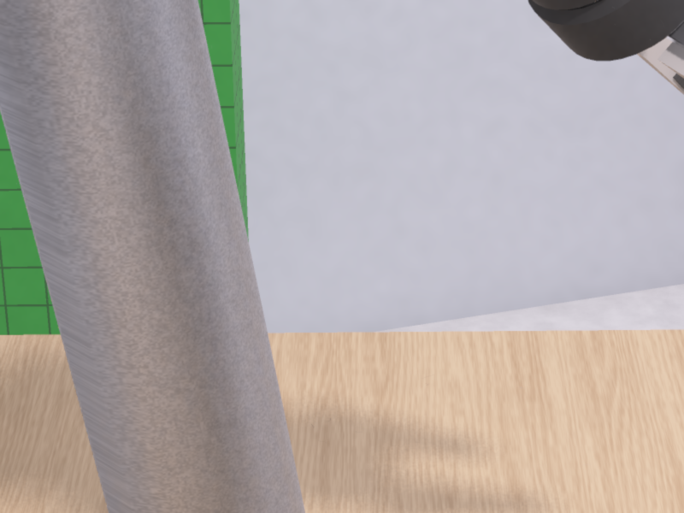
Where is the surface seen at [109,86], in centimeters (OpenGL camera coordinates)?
(-8.2, 6.0, -76.6)

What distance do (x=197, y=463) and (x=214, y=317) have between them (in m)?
0.06

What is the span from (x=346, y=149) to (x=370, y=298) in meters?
0.27

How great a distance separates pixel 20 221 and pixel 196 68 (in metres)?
1.65

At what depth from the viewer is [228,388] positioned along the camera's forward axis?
843mm

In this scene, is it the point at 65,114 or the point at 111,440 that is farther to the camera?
the point at 111,440

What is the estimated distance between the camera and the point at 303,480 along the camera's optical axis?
4.687ft

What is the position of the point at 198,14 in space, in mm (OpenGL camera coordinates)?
(-53, 89, -794)

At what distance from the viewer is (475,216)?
3.47m

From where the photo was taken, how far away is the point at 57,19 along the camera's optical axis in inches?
29.57

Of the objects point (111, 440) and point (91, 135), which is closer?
point (91, 135)

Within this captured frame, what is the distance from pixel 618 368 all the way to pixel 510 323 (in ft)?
6.45

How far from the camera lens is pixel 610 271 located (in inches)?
141.43

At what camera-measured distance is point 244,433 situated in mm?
856

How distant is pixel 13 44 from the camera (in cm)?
76.3

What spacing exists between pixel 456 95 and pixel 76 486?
2018 millimetres

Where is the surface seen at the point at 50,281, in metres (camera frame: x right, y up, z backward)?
(-0.112, -0.010, -0.829)

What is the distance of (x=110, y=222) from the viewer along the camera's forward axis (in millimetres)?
794

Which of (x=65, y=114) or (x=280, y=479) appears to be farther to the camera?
(x=280, y=479)

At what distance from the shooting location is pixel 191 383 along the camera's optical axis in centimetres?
83.3

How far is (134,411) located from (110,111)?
0.13 m
